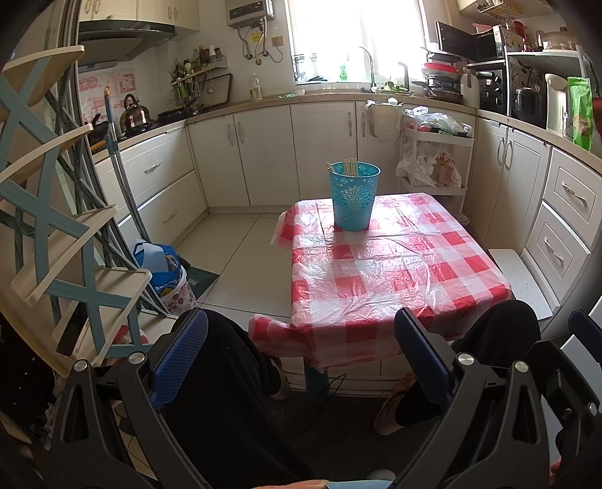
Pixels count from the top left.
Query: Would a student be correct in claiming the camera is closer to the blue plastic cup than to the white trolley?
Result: Yes
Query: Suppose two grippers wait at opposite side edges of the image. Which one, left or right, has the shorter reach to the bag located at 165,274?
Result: Left
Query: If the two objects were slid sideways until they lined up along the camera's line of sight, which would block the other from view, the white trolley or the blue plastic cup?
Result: The blue plastic cup
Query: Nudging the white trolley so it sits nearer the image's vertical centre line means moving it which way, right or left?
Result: Left
